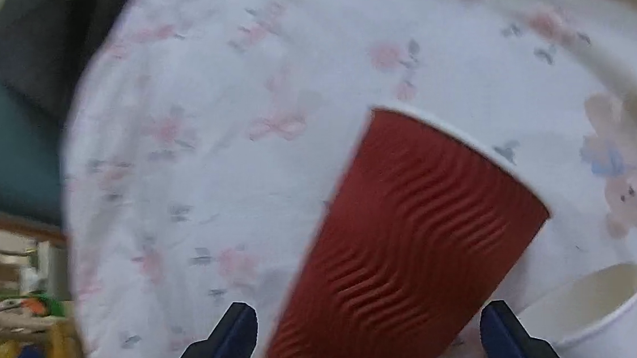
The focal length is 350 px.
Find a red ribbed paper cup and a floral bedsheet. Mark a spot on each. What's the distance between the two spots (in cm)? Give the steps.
Red ribbed paper cup: at (402, 274), depth ≈ 10.6 cm
Floral bedsheet: at (280, 64), depth ≈ 22.1 cm
Difference in the image plane ≈ 14.2 cm
Depth difference = 22.1 - 10.6 = 11.5 cm
Total distance = √(difference in the image plane² + depth difference²) = √(14.2² + 11.5²) = 18.3 cm
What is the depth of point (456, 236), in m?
0.101
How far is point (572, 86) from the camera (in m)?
0.158
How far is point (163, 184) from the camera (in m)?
0.239
